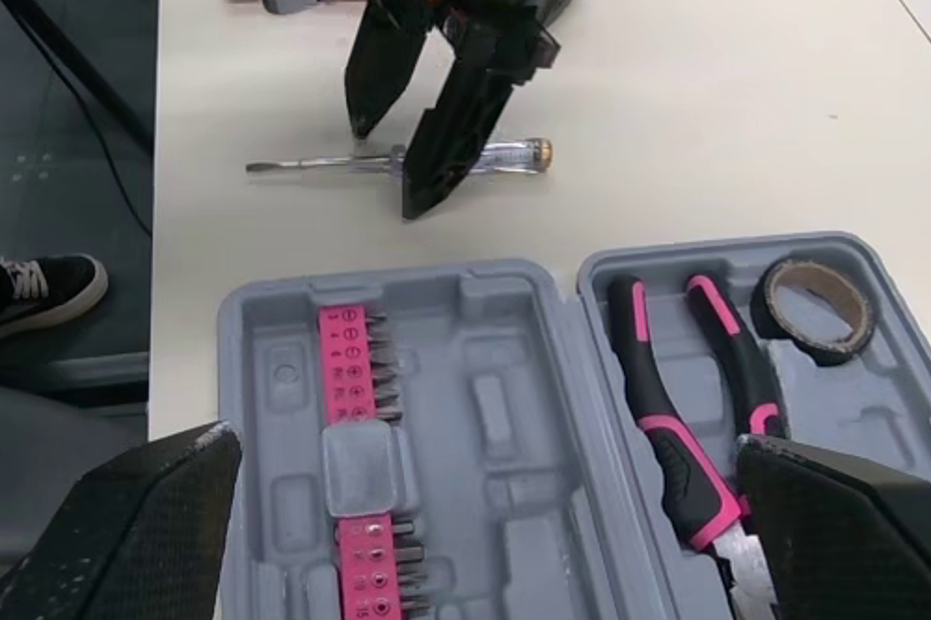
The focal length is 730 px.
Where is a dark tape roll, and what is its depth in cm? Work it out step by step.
Position in the image: (818, 278)
Edge pixels: (758, 283), (868, 338)
Size in the image = sqrt((868 - 758)^2 + (338 - 283)^2) = 123 px
Actual size: about 4.2 cm
Distance from the camera = focal length * actual size / size in the image = 730 * 4.2 / 123 = 24.9 cm
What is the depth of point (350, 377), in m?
0.25
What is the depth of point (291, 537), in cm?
22.2
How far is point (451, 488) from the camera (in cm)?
23.2
